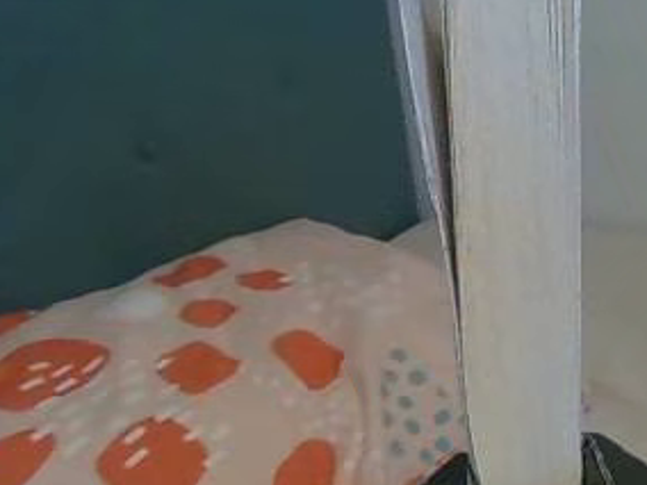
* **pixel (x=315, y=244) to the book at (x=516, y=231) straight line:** 773 mm
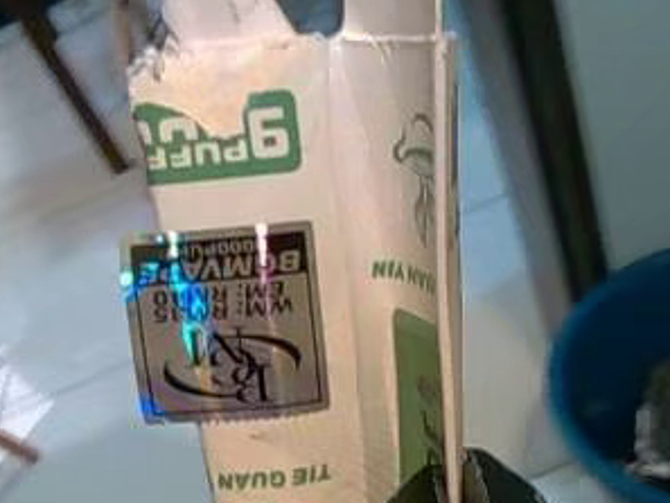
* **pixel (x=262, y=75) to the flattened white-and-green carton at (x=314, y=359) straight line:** 38 mm
